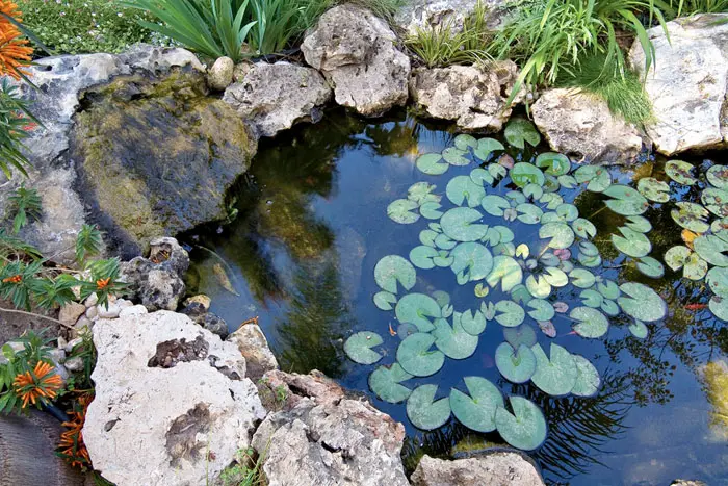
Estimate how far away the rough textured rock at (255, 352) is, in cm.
255.3
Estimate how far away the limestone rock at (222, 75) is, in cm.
377.3
